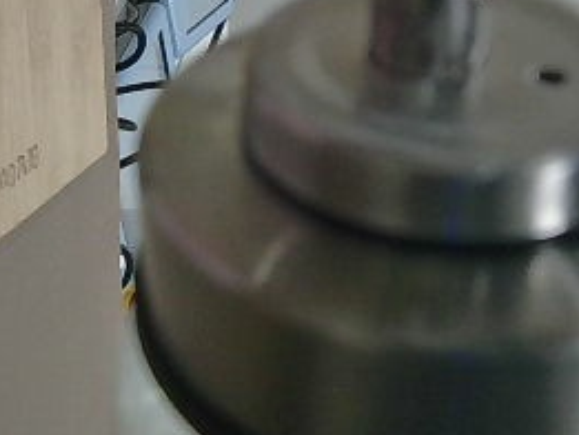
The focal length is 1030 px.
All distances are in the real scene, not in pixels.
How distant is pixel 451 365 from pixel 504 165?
0.096ft

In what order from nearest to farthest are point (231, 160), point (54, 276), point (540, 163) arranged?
point (540, 163), point (231, 160), point (54, 276)

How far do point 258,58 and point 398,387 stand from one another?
0.202 ft

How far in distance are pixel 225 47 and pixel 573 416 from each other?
104mm

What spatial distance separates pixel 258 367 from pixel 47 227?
0.363m

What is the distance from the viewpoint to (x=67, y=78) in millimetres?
467

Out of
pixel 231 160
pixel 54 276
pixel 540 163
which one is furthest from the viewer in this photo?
pixel 54 276

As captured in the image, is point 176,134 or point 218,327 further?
point 176,134

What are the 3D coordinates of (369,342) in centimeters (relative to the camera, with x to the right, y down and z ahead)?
(1.1, 1.8, 14.8)

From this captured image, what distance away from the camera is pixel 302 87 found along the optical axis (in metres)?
0.167

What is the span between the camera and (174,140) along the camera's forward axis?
187mm

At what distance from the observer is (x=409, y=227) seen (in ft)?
0.503

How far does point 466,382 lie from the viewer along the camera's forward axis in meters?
0.147

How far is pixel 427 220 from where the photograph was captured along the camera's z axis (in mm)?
152

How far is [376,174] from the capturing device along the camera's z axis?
152mm

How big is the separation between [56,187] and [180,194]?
30.6cm

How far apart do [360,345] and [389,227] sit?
0.060 ft

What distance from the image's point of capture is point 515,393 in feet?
0.487

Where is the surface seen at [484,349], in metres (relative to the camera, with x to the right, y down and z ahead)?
(0.027, 0.018, 0.146)

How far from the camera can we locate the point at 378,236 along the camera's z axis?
158 mm

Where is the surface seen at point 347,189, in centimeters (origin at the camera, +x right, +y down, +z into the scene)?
(0.9, -0.4, 15.5)

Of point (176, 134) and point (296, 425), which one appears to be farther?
point (176, 134)

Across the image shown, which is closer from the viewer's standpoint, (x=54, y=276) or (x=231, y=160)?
(x=231, y=160)
